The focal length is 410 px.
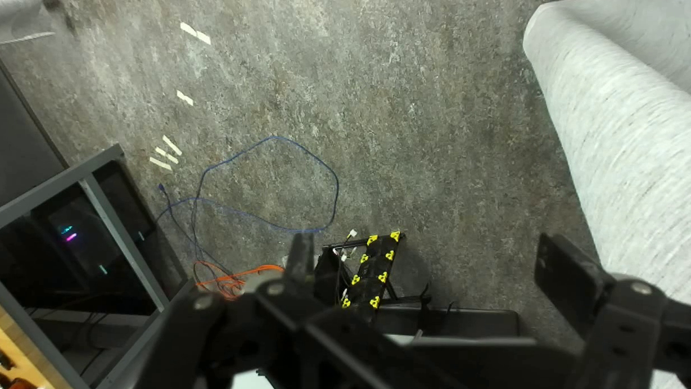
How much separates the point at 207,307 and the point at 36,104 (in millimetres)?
2427

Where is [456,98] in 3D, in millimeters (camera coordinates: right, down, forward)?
(359, -310, 1340)

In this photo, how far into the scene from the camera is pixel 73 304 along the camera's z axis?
2.336m

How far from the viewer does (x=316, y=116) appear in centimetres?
154.2

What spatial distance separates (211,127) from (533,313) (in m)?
1.534

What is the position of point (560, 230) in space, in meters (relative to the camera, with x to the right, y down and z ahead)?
(0.757, 0.127, 1.462)

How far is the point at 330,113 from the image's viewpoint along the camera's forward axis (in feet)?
4.979

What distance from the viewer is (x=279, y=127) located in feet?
5.309

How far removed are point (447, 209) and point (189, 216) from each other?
1.279 metres

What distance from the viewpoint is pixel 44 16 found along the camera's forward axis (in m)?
1.676

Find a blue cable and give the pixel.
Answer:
[333, 187]

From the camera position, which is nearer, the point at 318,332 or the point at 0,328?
the point at 318,332

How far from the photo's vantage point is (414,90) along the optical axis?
137.1 cm

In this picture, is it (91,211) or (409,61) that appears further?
(91,211)

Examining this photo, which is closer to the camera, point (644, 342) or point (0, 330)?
point (644, 342)

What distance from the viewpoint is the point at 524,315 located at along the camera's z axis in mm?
1714

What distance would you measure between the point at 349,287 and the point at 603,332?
56.48 inches

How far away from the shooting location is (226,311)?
11.1 centimetres
